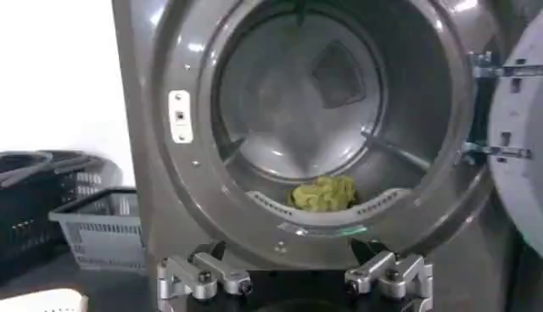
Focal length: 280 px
The camera sees the surface at 45,147 at a depth of 565 mm.
